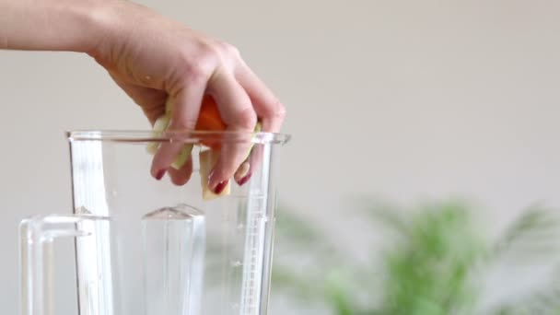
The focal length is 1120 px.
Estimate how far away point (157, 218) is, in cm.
70.6
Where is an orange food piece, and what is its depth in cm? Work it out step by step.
Pixel: (210, 121)
Edges: (207, 95), (213, 148)
Span in the image = √((213 - 207)² + (148 - 95)²) = 53 px
Real span ≈ 3.6 cm
Depth = focal length × real span / span in the image = 1120 × 3.6 / 53 = 76.1 cm
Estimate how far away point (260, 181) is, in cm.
72.6
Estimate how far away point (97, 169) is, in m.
0.700
